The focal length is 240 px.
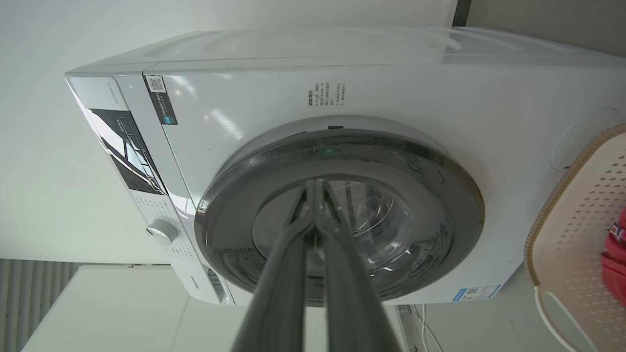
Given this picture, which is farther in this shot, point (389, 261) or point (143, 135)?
point (389, 261)

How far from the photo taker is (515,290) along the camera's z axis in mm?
609

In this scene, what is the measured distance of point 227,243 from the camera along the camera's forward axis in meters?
0.428

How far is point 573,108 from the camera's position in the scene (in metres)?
0.328

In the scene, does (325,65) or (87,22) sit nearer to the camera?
(325,65)

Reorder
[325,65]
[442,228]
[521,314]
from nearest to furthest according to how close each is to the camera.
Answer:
[325,65] → [442,228] → [521,314]

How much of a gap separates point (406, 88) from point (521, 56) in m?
0.173

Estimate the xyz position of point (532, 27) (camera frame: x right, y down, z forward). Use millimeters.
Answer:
(536, -354, 546)

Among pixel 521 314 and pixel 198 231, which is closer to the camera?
pixel 198 231

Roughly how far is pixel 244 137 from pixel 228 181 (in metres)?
0.067

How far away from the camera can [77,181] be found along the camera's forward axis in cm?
120.1

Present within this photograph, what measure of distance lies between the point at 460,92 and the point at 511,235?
37.8cm

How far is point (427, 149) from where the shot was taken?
294 millimetres

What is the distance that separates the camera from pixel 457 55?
1.019ft

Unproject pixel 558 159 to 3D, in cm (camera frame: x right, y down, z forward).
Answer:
(41.3, -2.4, 38.1)

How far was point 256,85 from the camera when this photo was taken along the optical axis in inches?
11.76

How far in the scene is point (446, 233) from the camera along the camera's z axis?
0.422 meters

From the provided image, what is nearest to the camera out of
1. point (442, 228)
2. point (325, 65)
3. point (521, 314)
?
point (325, 65)

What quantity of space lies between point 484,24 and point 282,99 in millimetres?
818

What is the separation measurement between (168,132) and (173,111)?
35 millimetres

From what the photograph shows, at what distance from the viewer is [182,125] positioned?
33.0 cm

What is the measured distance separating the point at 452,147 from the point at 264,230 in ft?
1.152

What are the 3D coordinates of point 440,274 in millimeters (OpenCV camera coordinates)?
(276, 215, 502)
